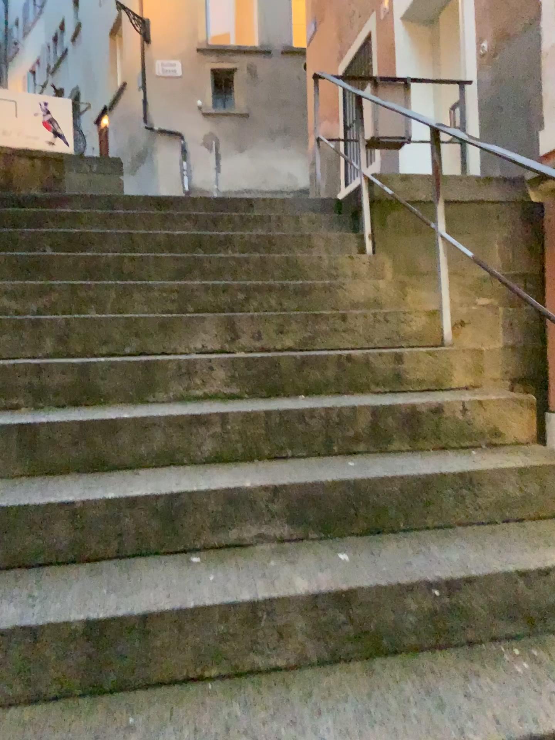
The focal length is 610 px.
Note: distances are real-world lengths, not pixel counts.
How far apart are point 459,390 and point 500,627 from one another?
1.00 m

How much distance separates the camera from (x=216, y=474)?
68.7 inches

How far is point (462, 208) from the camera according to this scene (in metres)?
3.84

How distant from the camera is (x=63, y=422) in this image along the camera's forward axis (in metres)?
1.89

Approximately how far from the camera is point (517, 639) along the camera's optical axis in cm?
144

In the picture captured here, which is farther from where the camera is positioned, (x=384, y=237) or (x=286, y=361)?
(x=384, y=237)

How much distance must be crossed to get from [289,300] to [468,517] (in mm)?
1449

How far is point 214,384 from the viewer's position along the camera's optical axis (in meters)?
2.21

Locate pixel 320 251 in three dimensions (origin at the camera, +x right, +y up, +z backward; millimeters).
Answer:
(253, 626, -3473)

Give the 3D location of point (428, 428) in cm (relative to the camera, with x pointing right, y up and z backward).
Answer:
(51, -22, -206)

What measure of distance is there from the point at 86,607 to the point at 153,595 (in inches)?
5.4

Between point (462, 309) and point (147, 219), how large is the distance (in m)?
1.99

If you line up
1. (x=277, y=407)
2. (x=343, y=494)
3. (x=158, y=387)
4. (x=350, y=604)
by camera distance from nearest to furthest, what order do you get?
(x=350, y=604) → (x=343, y=494) → (x=277, y=407) → (x=158, y=387)

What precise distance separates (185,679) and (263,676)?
0.54 ft

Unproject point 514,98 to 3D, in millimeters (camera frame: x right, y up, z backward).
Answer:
(1572, 1739, -4043)

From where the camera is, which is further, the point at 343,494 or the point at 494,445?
the point at 494,445

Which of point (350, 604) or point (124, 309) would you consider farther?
point (124, 309)

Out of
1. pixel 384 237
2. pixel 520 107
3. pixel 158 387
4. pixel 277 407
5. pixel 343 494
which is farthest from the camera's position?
pixel 520 107

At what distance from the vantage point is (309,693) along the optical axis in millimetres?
1246

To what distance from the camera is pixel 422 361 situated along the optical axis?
2.48 m

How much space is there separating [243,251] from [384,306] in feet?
3.02

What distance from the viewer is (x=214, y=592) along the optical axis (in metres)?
1.34

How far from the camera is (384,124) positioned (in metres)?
4.68
